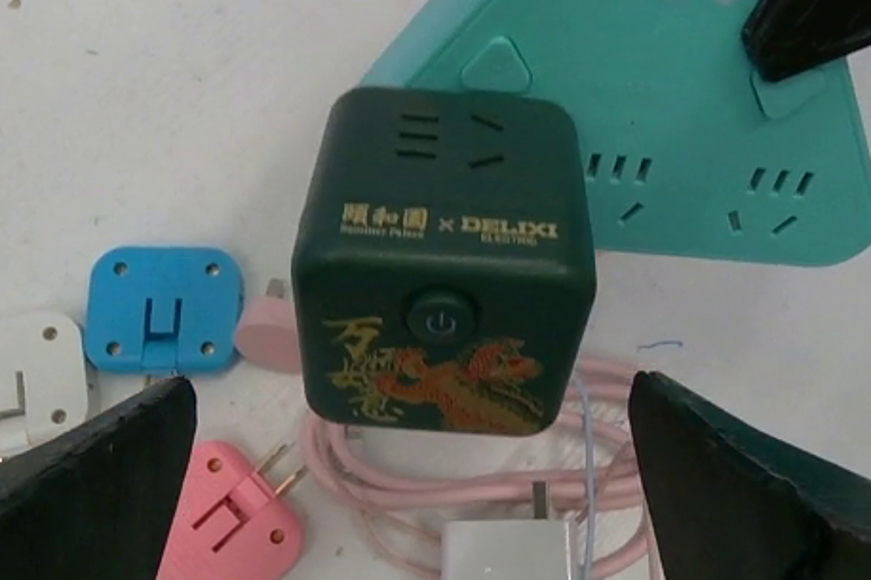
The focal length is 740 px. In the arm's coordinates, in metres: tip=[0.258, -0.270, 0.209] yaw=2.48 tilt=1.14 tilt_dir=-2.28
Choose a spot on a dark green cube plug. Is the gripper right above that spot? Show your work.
Dark green cube plug: pixel (445, 257)
Going straight down, the gripper lands at: (414, 385)
Offset right in the image: about 0.003 m
Offset up in the image: about 0.017 m
Image right, in the arm's axes = (cos(yaw), sin(yaw)) = (cos(2.48), sin(2.48)) = (-0.789, 0.614)
Image up, in the arm's axes = (-sin(yaw), cos(yaw)) = (-0.614, -0.789)
Move = offset right * image right + offset up * image up = 0.003 * (-0.789, 0.614) + 0.017 * (-0.614, -0.789) = (-0.013, -0.012) m
Target = tip + move = (0.258, -0.270) + (-0.013, -0.012) = (0.245, -0.282) m
Length of the move = sqrt((-0.013)^2 + (-0.012)^2) = 0.018 m
Lined up (within 0.02 m)? 0.018 < 0.02, so yes
